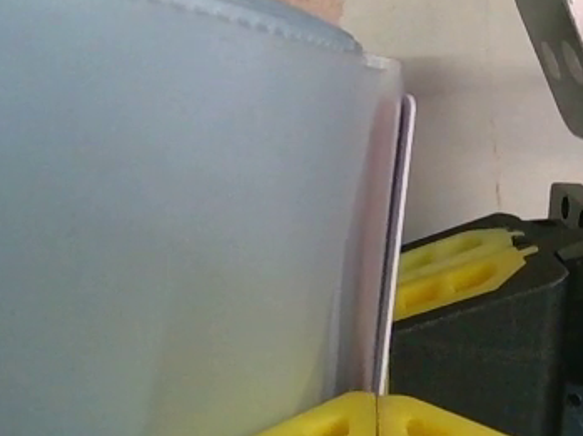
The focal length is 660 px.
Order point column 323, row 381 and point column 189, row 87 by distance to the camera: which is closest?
Point column 189, row 87.
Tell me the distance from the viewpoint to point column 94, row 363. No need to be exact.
6 cm.
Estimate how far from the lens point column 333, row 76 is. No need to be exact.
8 cm.
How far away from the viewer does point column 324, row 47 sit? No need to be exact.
8 cm.
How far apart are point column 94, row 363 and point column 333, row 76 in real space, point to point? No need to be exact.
4 cm.
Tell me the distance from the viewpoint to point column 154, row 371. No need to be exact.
7 cm.
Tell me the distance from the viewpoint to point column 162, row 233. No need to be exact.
7 cm.
